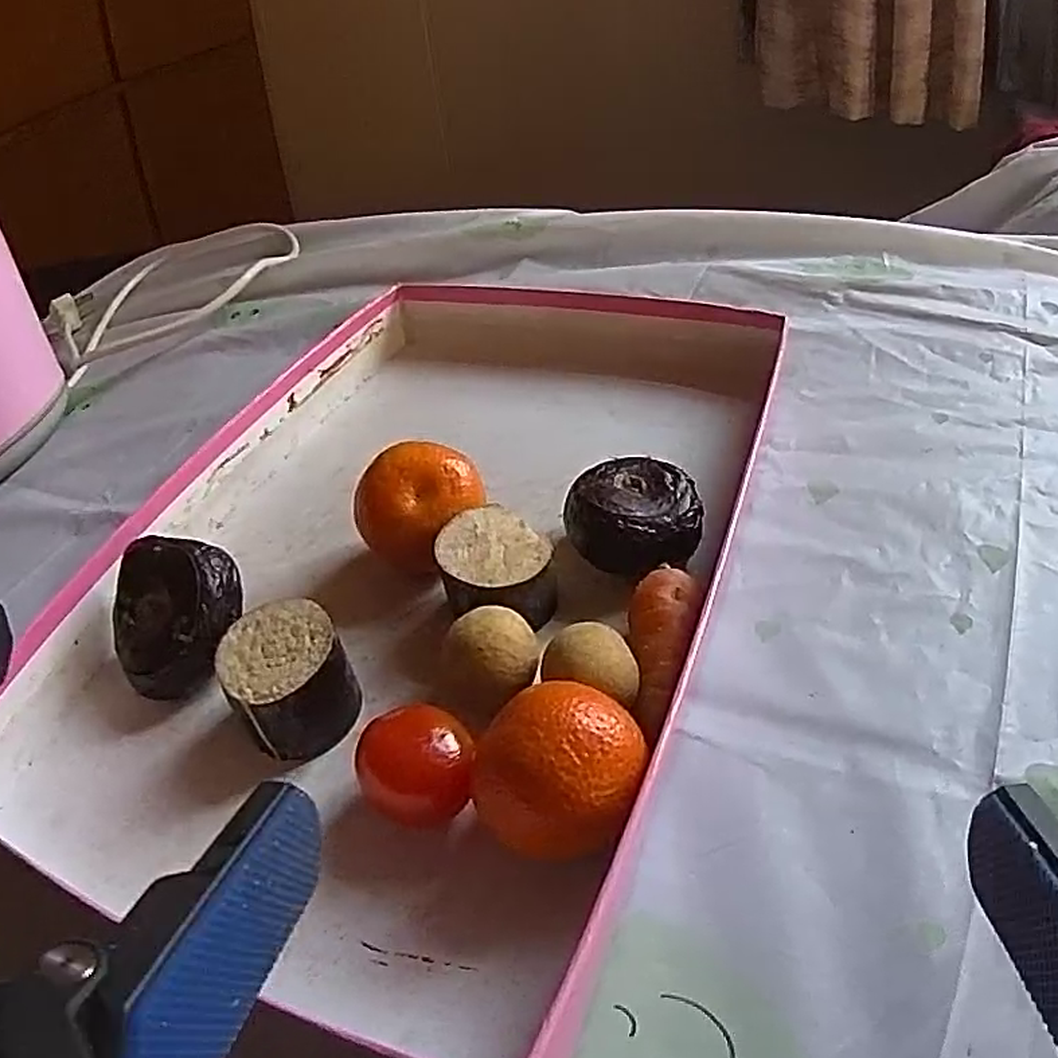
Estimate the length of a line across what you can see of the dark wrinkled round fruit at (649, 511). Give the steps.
True size ≈ 4.0 cm
Opposite edges: (567, 532), (699, 500)
Size in pixels = √((699 − 567)² + (532 − 500)²) = 136 px
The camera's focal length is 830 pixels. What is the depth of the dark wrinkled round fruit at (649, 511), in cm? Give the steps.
Depth = focal length × true size ÷ size in pixels = 830 × 4.0 ÷ 136 = 24.4 cm
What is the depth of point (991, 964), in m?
0.153
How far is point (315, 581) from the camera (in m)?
0.255
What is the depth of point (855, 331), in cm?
37.4
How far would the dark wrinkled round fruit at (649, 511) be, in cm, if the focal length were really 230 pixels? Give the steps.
Depth = focal length × true size ÷ size in pixels = 230 × 4.0 ÷ 136 = 6.8 cm
